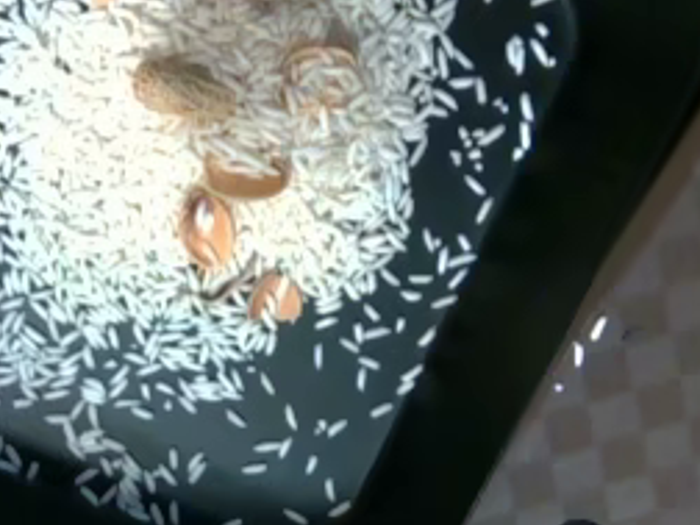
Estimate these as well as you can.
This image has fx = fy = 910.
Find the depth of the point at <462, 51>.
About 21.7cm
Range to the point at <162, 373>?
About 22.3cm
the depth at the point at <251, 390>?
About 22.8cm
